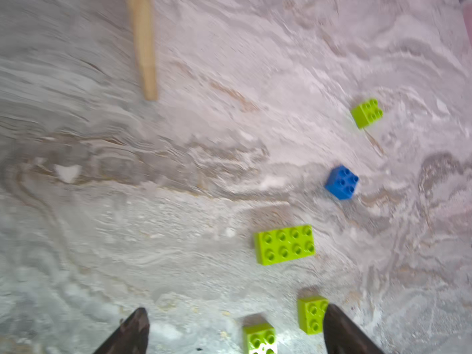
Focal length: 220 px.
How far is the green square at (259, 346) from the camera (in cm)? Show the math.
True size ≈ 3.4 cm
Opposite edges: (244, 349), (276, 343)
Size in the image = √((276 - 244)² + (349 - 343)²) = 33 px
Depth = focal length × true size / size in the image = 220 × 3.4 / 33 = 22.7 cm
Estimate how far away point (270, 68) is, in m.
0.32
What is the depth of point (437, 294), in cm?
34.2
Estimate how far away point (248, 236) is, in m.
0.27
